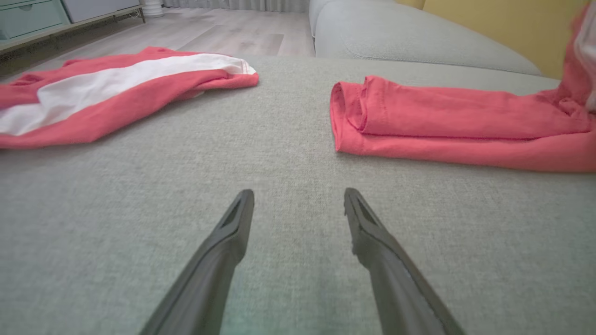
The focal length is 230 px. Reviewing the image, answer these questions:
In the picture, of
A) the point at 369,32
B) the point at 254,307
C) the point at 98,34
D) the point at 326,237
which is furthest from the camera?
the point at 98,34

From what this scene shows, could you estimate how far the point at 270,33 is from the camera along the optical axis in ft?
6.766

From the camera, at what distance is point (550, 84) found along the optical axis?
12.55 inches

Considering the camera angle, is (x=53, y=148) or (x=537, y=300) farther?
(x=53, y=148)

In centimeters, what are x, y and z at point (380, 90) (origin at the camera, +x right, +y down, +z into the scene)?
(6.8, -7.1, 18.6)

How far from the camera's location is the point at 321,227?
0.137 m

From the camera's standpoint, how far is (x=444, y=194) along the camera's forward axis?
15.4cm

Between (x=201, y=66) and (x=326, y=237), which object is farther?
(x=201, y=66)

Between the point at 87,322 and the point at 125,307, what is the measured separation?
0.017 metres

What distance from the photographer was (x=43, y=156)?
0.171 meters

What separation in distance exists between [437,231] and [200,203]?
14.8cm

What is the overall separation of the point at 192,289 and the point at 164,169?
5.07 inches

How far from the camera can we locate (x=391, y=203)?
14.9 cm

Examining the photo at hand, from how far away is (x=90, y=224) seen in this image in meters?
0.133

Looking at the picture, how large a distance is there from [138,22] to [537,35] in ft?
10.129

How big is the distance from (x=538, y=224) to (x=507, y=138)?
0.077m

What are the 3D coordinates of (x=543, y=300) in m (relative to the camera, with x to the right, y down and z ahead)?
(0.133, 0.067, 0.115)

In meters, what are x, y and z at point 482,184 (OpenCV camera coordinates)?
(0.133, 0.005, 0.161)

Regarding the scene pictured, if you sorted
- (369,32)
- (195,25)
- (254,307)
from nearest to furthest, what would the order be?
(254,307) → (369,32) → (195,25)

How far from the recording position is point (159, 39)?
5.874 feet

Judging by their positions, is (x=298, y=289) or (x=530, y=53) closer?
(x=298, y=289)

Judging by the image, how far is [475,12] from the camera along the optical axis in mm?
874

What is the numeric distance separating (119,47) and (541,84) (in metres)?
2.289
